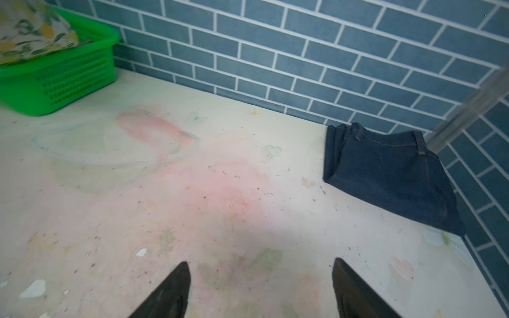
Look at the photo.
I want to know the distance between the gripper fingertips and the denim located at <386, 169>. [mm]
400mm
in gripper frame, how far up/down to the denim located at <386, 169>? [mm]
down: 92mm
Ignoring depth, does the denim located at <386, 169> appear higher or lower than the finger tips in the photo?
higher
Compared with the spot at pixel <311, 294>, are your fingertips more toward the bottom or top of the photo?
top
